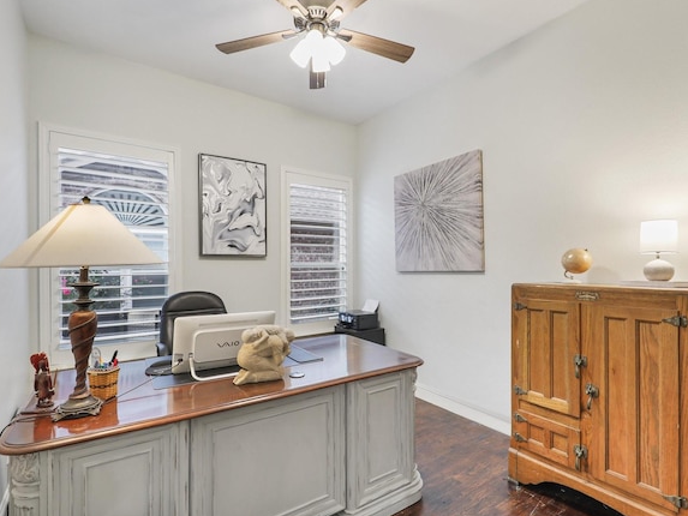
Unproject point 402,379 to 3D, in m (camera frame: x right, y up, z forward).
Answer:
(0.33, -0.68, 2.03)

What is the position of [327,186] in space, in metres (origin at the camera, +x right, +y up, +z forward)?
(-0.19, 0.82, 4.22)

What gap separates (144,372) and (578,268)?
2512 millimetres

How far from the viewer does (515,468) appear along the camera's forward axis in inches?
87.3

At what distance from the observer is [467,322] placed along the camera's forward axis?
3.19 metres

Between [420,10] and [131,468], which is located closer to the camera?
[131,468]

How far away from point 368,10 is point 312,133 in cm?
177

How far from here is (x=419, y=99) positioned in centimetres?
366

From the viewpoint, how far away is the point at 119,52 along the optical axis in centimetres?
293

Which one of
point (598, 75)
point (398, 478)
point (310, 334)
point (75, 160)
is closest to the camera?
point (398, 478)

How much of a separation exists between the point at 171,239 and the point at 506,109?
300 cm

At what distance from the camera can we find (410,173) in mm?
3719

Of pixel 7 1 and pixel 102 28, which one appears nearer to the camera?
pixel 7 1

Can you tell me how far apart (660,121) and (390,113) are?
7.92 feet

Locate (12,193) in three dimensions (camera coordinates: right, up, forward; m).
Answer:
(-1.92, 0.37, 2.12)

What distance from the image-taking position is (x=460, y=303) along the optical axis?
326 centimetres

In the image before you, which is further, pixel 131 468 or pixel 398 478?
pixel 398 478

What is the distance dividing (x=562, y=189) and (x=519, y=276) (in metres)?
0.70

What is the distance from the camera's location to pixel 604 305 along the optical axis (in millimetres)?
1883

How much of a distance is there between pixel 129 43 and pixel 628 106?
11.5ft

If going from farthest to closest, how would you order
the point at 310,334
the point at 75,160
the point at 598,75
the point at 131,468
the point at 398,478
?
the point at 310,334, the point at 75,160, the point at 598,75, the point at 398,478, the point at 131,468

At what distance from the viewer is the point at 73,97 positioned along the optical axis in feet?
9.31

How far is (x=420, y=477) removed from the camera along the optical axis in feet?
7.36
